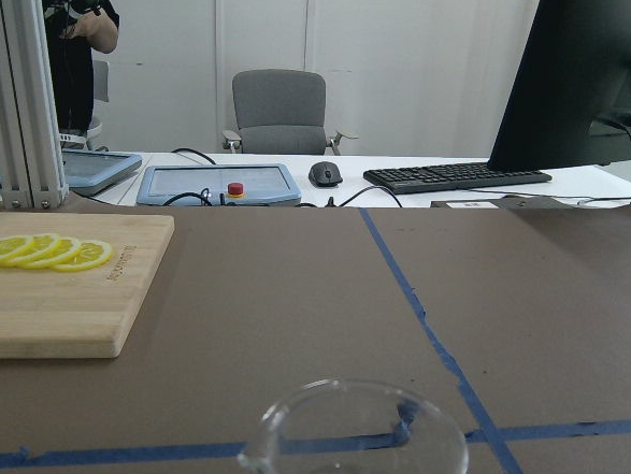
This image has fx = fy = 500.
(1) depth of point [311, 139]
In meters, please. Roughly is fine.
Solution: 2.28
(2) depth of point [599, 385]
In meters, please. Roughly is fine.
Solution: 0.35
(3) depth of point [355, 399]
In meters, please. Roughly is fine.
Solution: 0.28
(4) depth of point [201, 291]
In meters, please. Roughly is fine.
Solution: 0.44
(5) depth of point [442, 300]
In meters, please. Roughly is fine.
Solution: 0.45
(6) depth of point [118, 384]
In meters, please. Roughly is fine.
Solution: 0.32
